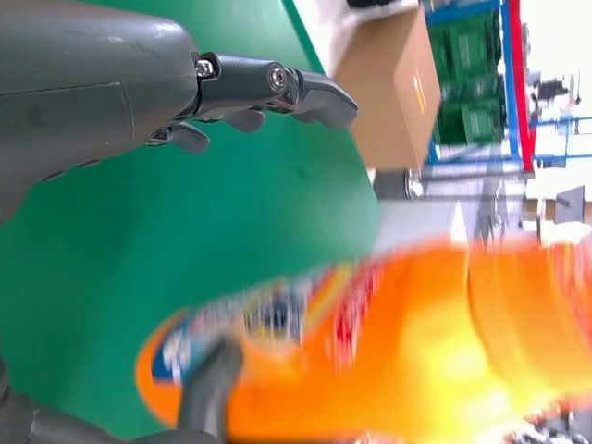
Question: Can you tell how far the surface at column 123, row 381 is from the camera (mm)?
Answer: 365 millimeters.

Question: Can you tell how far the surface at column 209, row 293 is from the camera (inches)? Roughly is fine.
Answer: 19 inches.

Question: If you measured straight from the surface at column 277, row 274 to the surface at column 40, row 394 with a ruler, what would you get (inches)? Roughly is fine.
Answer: 14 inches.

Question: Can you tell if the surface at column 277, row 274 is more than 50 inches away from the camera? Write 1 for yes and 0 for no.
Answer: 0

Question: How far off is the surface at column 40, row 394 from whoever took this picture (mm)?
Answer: 294 millimeters.

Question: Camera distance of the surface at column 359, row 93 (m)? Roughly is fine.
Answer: 0.70 meters.

